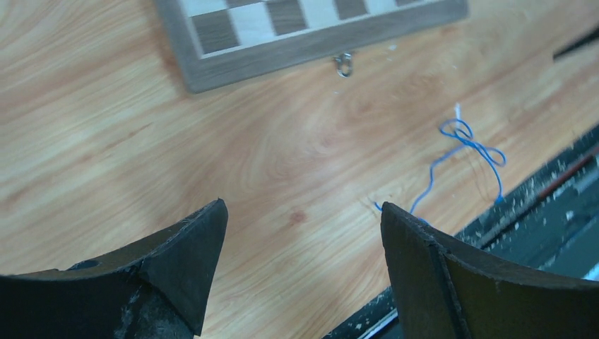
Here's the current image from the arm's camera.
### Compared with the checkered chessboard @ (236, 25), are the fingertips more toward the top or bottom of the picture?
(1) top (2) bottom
(2)

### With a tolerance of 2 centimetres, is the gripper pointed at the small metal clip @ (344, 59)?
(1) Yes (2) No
(2)

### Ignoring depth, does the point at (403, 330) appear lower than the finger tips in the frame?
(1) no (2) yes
(2)

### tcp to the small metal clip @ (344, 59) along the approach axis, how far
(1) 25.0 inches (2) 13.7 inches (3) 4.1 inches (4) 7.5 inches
(4)

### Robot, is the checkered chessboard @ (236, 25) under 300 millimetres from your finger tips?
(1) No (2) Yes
(2)

